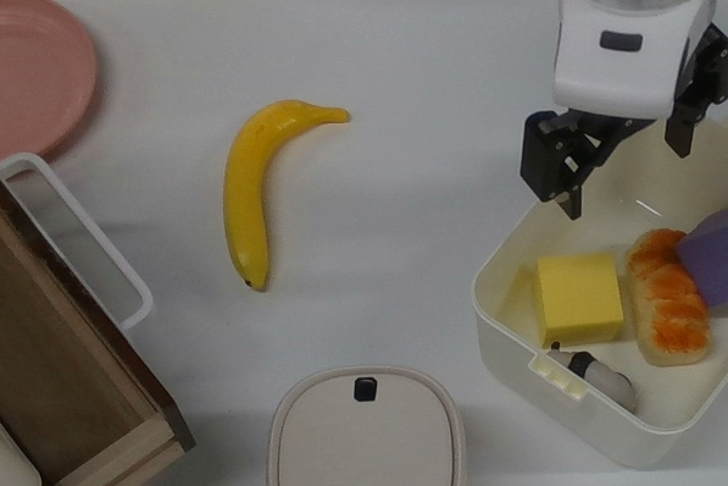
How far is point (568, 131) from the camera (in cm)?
66.6
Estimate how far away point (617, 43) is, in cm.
55.6
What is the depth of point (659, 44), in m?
0.552
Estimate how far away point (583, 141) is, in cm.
69.9
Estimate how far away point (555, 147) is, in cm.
65.7
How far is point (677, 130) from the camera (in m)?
0.749
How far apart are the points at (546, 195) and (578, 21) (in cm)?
15.6
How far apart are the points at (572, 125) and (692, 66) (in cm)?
7.9
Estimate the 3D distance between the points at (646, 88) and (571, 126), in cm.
12.0
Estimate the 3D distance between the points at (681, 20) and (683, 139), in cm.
20.1
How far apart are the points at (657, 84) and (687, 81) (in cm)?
9.7
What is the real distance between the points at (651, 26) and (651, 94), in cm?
3.6
